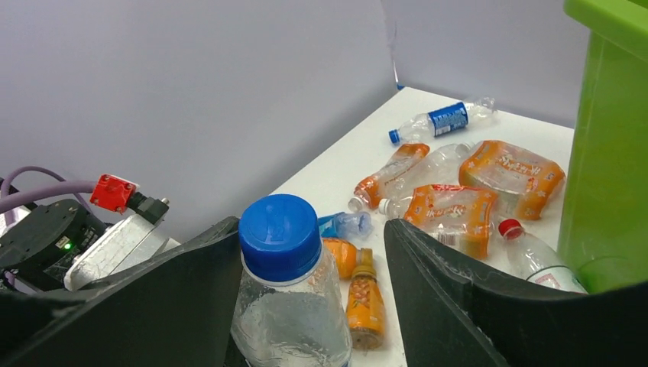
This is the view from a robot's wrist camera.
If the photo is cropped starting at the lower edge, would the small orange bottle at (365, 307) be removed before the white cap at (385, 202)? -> Yes.
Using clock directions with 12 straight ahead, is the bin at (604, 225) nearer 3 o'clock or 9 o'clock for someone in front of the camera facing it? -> 9 o'clock.
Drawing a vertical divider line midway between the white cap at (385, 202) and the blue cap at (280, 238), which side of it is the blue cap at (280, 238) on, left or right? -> Left.
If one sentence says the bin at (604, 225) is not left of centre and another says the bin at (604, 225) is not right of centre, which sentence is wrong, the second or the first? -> The second.
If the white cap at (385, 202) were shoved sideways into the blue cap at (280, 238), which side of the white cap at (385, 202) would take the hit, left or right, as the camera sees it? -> Left.
